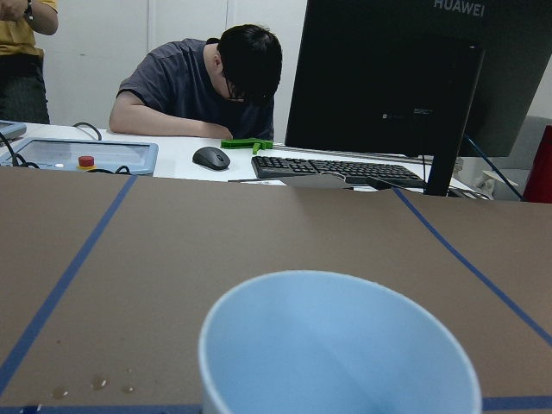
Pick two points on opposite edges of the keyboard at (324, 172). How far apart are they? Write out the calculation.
Real size ≈ 43.0 cm
Endpoints: (254, 168), (421, 179)
Size in pixels = √((421 - 254)² + (179 - 168)²) = 167 px
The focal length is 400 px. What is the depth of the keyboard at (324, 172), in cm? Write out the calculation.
Depth = focal length × real size / size in pixels = 400 × 43.0 / 167 = 103.0 cm
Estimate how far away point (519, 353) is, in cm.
30.7
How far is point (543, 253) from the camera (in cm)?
48.2
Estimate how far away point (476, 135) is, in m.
0.789
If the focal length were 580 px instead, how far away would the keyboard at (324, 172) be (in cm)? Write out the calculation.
Depth = focal length × real size / size in pixels = 580 × 43.0 / 167 = 149.3 cm
